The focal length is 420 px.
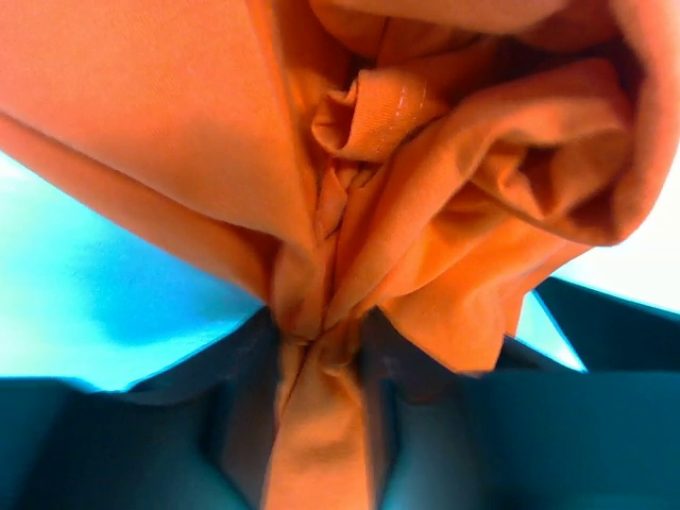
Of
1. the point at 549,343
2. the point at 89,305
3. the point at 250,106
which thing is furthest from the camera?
the point at 549,343

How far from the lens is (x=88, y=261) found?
0.368 feet

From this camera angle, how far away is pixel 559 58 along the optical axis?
0.331ft

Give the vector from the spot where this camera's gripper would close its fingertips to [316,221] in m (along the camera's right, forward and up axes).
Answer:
(0.000, -0.034, 0.028)

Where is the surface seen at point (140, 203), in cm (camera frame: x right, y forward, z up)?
(-5.1, 10.8, 1.5)

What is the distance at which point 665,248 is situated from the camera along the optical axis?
12.69 inches

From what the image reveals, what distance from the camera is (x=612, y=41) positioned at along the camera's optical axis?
91mm

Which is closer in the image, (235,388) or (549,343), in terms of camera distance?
(235,388)

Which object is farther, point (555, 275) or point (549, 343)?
point (549, 343)

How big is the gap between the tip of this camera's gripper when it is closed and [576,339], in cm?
15.6

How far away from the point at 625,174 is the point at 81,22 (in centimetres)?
12.5

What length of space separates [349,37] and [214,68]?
0.120 feet

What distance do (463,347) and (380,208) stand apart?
6.5 cm

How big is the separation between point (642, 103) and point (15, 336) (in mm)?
161

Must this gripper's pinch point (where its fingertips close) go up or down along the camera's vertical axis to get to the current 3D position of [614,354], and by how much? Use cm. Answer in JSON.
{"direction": "down", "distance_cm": 3.0}

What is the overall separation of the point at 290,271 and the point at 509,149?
65 millimetres

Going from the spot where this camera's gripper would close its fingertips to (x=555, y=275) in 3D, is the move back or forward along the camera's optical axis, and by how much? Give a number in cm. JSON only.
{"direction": "forward", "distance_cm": 9.6}

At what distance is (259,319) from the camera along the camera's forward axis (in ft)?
0.40

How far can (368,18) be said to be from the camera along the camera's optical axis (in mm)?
102

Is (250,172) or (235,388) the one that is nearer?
(235,388)

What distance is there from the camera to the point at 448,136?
0.10m

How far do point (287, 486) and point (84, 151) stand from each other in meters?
0.12

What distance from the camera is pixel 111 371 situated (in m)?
0.12

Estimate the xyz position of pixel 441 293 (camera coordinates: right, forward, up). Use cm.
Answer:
(3.5, 13.6, -1.1)

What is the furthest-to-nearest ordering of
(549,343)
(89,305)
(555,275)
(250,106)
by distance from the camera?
1. (549,343)
2. (555,275)
3. (89,305)
4. (250,106)

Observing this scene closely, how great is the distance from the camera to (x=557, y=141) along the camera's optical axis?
9.7cm

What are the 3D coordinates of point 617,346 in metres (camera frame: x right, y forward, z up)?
(0.142, 0.207, -0.043)
